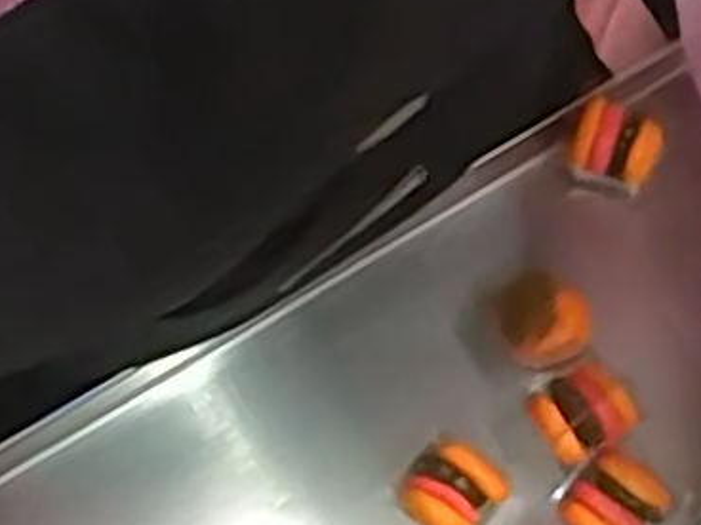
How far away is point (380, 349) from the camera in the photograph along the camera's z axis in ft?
2.098

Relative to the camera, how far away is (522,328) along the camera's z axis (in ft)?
1.364

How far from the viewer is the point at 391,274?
64.4cm

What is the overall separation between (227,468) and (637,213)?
261mm

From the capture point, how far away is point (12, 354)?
307mm

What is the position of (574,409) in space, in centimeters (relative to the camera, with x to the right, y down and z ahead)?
(7.7, 5.1, 40.0)

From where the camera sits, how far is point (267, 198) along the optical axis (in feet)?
0.999

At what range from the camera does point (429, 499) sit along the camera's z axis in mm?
398

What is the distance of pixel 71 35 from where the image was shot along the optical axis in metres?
0.237

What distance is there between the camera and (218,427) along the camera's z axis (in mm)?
642

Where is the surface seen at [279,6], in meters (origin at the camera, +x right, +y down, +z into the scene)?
(-0.013, -0.051, 0.248)

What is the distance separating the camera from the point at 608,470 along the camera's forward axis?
39.5cm

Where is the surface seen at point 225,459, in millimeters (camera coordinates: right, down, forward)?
(-63, 104, 636)
